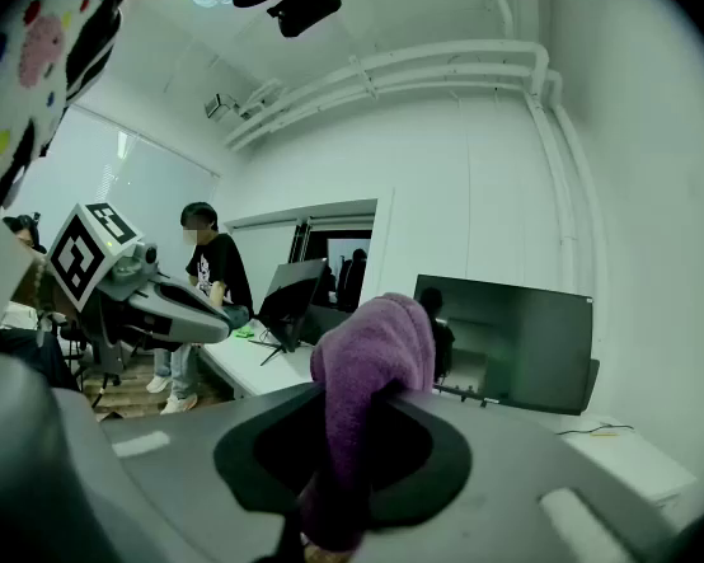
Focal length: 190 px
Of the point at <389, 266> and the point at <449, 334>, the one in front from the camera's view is the point at <449, 334>.
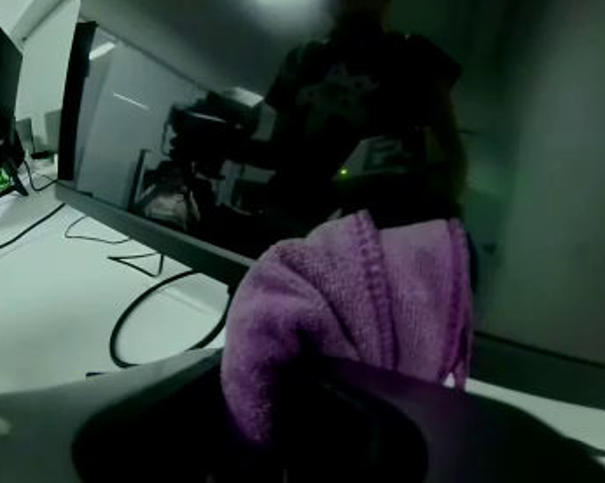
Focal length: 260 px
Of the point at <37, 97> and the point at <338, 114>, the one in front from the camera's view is the point at <338, 114>.
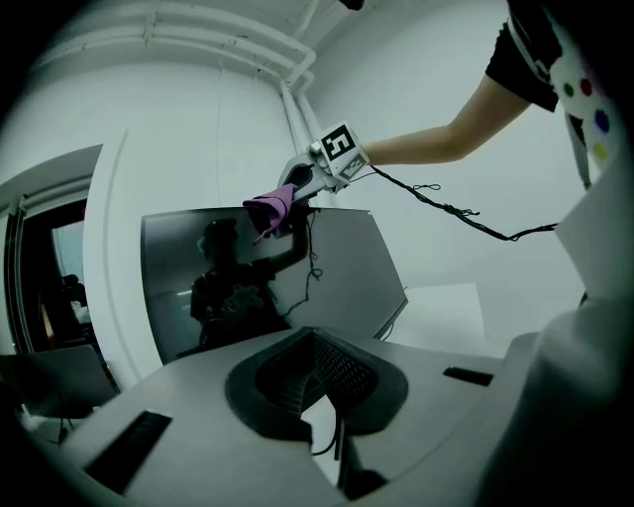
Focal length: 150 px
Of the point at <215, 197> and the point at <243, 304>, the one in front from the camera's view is the point at <243, 304>.
